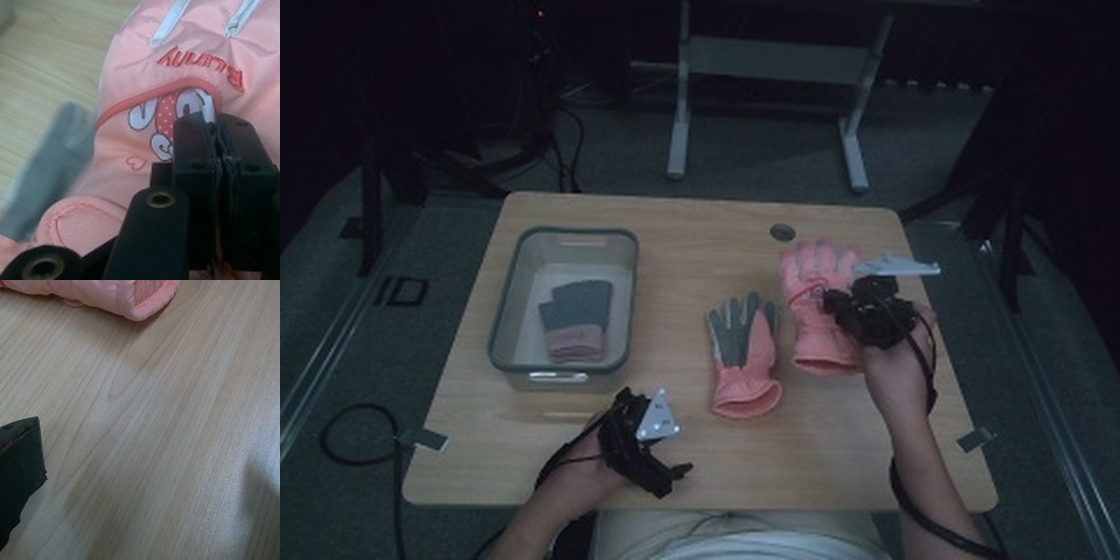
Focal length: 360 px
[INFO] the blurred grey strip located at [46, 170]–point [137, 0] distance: 22.9 cm.
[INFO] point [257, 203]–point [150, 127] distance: 7.3 cm.
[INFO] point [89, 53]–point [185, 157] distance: 30.2 cm.
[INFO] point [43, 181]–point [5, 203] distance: 3.4 cm.
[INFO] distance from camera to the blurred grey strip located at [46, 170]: 28.9 cm.
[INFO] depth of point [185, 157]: 8.5 cm.
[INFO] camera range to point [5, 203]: 28.6 cm.
